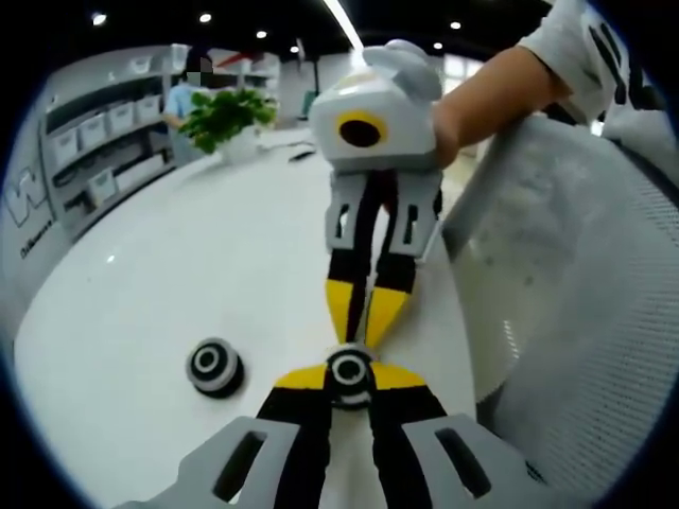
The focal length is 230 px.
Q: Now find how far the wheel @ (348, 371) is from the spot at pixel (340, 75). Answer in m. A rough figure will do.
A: ~5.22 metres.
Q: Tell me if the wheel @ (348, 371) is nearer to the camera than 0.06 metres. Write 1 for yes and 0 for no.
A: 0
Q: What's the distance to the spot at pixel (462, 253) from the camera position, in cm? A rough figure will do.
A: ~25 centimetres.
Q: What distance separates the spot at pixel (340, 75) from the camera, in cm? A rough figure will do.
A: ~356 centimetres.
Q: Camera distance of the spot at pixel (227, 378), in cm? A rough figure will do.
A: ~12 centimetres.
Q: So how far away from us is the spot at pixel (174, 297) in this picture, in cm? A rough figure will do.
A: ~19 centimetres.
